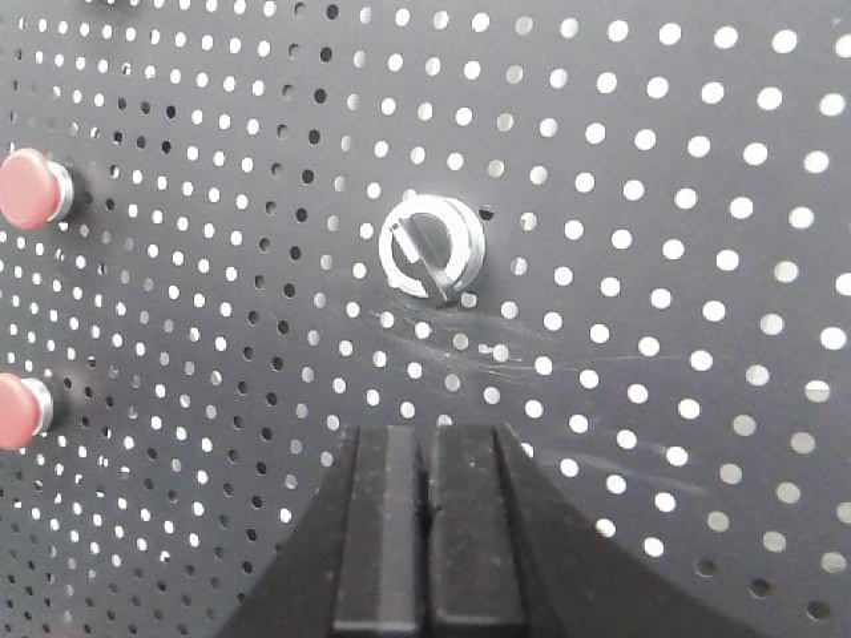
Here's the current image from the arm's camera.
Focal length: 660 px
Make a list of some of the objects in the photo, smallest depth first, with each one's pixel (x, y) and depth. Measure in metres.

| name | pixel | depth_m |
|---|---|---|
| black perforated metal panel | [658, 307] | 0.221 |
| red push button | [35, 192] | 0.318 |

